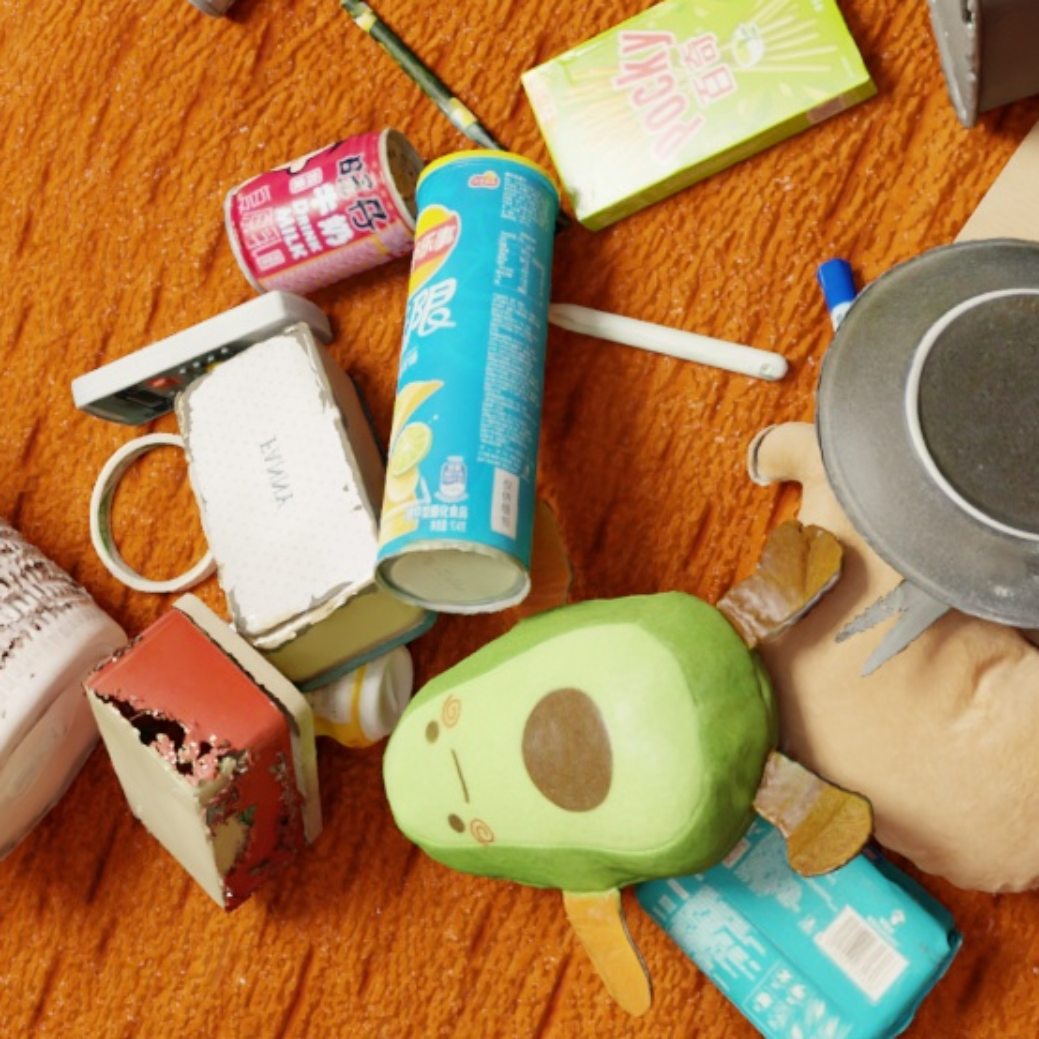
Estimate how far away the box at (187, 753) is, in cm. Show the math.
Opposite edges: (124, 648), (300, 850)
True size across the line of sight ≈ 12.6 cm
Size in the image = √((300 - 124)² + (850 - 648)²) = 268 px
Focal length ≈ 1720 px
Distance from the camera = focal length · true size / size in the image = 1720 · 12.6 / 268 = 80.9 cm
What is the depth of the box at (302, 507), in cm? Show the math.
Opposite edges: (251, 345), (354, 668)
True size across the line of sight ≈ 16.4 cm
Size in the image = √((354 - 251)² + (668 - 345)²) = 339 px
Distance from the camera = focal length · true size / size in the image = 1720 · 16.4 / 339 = 83.2 cm
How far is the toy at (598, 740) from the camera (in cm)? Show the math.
Opposite edges: (418, 849), (837, 540)
True size across the line of sight ≈ 22.7 cm
Size in the image = √((837 - 418)² + (849 - 540)²) = 521 px
Distance from the camera = focal length · true size / size in the image = 1720 · 22.7 / 521 = 74.9 cm
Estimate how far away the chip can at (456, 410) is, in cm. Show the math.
Opposite edges: (488, 153), (450, 612)
True size across the line of sight ≈ 21.3 cm
Size in the image = √((488 - 450)² + (612 - 153)²) = 461 px
Distance from the camera = focal length · true size / size in the image = 1720 · 21.3 / 461 = 79.5 cm
